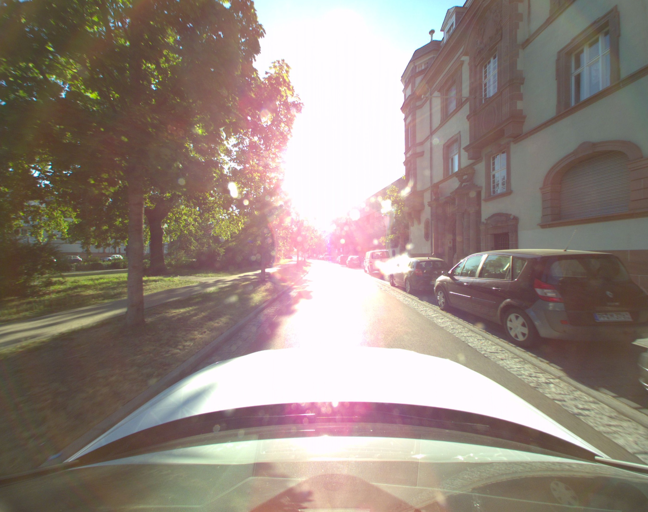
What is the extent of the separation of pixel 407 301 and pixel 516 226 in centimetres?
771

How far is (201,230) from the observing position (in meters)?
21.1

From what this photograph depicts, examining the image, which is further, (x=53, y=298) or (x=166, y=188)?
(x=53, y=298)

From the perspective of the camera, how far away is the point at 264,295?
28.6 ft

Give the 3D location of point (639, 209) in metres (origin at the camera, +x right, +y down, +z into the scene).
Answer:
(9.20, -1.33, 7.18)

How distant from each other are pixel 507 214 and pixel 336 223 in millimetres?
59641

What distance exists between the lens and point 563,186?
974 centimetres

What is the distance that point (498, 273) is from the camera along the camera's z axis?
5065mm

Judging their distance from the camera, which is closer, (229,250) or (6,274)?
(6,274)

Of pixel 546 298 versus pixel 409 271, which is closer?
pixel 546 298

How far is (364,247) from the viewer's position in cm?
5870

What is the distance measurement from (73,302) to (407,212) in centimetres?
2175

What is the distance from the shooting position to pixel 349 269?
27.3 meters

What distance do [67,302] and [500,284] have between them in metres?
10.7

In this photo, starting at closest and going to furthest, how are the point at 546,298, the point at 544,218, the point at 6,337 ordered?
the point at 546,298 → the point at 6,337 → the point at 544,218

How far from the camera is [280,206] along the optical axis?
12982 mm

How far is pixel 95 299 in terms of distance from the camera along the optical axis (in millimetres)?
7342

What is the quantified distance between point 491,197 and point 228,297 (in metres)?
13.7

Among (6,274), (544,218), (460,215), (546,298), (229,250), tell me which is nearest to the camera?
(546,298)

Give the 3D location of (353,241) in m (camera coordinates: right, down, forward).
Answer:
(7.27, -3.70, 69.34)

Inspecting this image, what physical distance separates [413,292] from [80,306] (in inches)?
419

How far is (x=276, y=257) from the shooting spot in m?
43.2

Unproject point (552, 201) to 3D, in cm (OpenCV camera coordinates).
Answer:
(911, -212, 985)
